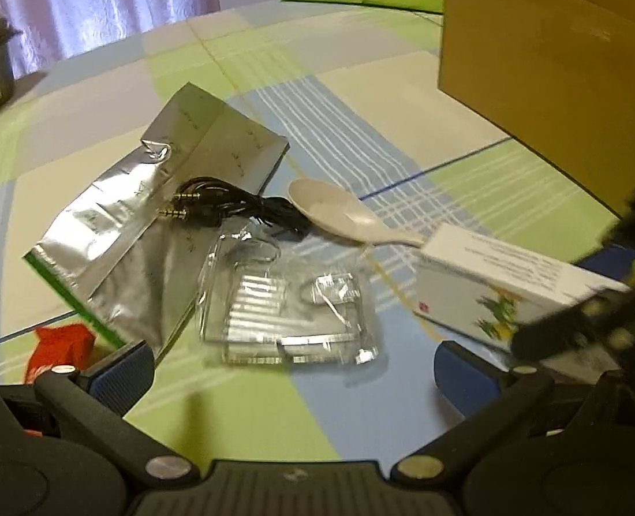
Range to the spot at pixel [165, 148]? Answer in a sentence.

Seen from the camera, the spot at pixel [165, 148] lies at a depth of 0.205 m.

Depth of the spot at pixel [52, 45] minus depth of the spot at pixel [432, 197]? Answer in a sentence.

The front-to-back separation from the spot at pixel [432, 197] back to the spot at pixel [52, 45] is 0.796 m.

How far does the camera sit from the spot at pixel [365, 197]? Answer in a sentence.

From where the picture was taken, the spot at pixel [365, 197] is about 0.269 m away.

Say the depth of the spot at pixel [99, 79]. Answer in a sentence.

The camera is separated from the spot at pixel [99, 79] by 0.414 m.

